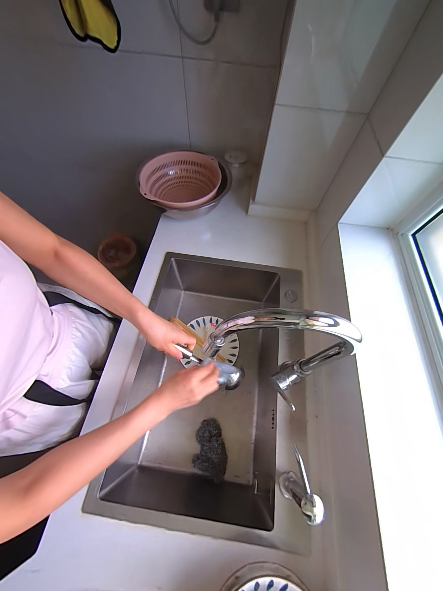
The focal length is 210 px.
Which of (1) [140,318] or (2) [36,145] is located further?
(2) [36,145]

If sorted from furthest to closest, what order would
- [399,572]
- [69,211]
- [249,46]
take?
[69,211]
[249,46]
[399,572]

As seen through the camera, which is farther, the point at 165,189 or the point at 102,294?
the point at 165,189

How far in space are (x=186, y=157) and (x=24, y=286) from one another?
73.6cm

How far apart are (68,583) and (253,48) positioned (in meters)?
1.32

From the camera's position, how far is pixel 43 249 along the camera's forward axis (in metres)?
0.34

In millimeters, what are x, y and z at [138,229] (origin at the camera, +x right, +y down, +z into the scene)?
(-569, -457, 1452)

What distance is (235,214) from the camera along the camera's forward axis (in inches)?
30.33

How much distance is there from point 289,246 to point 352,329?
561 mm

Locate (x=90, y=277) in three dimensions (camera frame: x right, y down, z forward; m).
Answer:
(-0.240, -0.034, 0.385)

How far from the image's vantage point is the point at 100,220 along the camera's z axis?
4.630ft

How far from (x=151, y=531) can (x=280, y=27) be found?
1.17 metres

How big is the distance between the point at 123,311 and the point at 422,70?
75.2cm

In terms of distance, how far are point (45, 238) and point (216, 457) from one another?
2.103 feet

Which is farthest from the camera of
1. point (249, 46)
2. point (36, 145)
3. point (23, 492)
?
point (36, 145)

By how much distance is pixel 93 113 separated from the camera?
0.87 meters

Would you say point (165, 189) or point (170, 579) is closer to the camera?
point (170, 579)

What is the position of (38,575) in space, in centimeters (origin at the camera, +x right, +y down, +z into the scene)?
(-32.4, 49.7, 37.4)

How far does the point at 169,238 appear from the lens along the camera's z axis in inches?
27.96

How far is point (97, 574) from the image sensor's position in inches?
14.85

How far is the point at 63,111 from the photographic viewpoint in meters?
0.90

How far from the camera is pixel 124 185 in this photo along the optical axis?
1.16 metres

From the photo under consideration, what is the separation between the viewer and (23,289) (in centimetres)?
24.4
